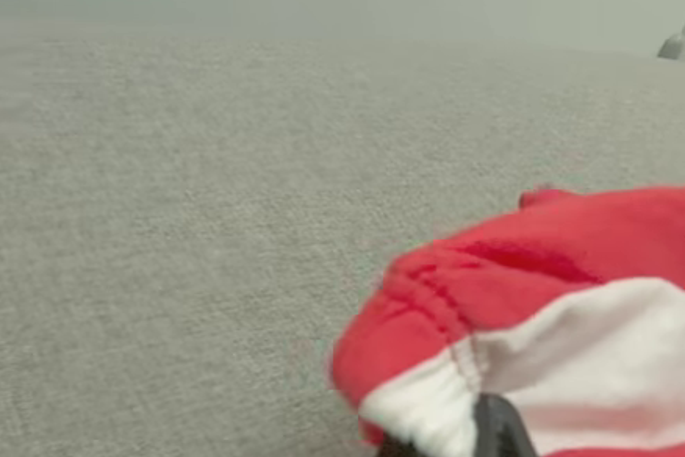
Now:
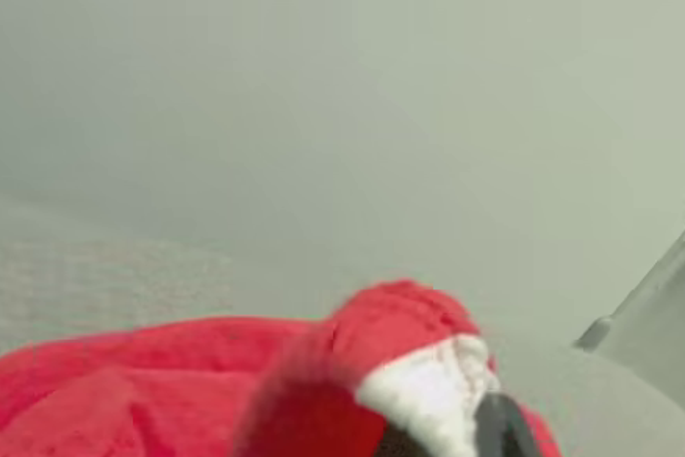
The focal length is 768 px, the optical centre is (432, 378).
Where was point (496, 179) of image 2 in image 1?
out of view
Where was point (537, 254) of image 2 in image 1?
out of view
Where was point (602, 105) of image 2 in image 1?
out of view
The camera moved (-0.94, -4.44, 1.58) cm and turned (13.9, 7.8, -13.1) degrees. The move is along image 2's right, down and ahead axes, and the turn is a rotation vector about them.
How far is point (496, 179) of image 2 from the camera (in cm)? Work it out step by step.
In image 1: out of view, so can't triangulate
Depth ≈ 87.7 cm
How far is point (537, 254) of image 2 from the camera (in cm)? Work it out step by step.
In image 1: out of view, so can't triangulate
Depth ≈ 101.3 cm
